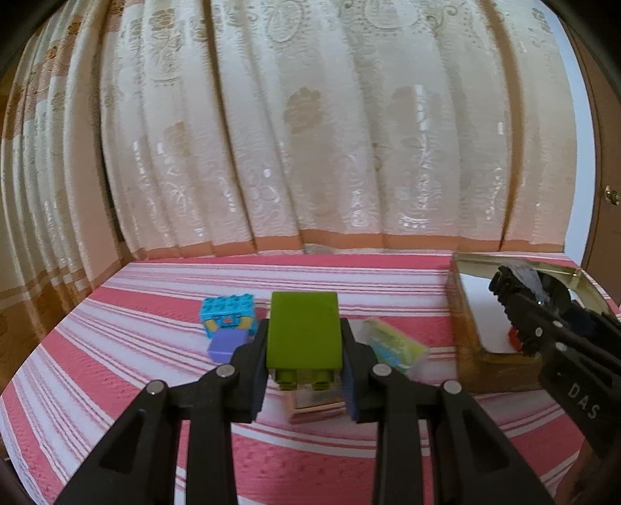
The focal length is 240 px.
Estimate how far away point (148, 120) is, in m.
0.341
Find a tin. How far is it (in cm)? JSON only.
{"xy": [462, 295], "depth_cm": 21.1}
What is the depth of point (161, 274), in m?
0.442
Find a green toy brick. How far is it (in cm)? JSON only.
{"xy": [305, 334], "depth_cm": 9.7}
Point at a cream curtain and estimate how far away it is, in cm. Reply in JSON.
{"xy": [311, 136], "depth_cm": 35.6}
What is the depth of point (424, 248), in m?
0.413
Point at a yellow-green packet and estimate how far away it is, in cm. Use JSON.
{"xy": [396, 346], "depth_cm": 19.8}
